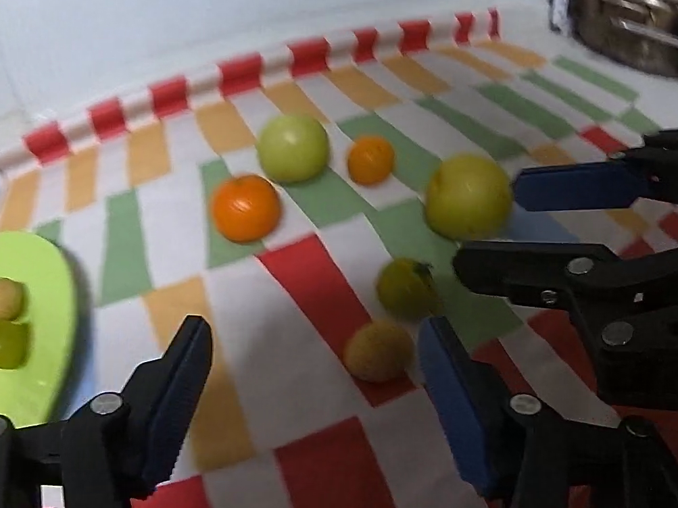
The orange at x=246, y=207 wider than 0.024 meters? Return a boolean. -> True
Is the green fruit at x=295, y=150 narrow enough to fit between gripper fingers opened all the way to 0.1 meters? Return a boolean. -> True
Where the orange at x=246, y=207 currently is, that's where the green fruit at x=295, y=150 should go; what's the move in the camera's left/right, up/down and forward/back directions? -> Left: 0.025 meters, down: 0.037 meters, back: 0.035 meters.
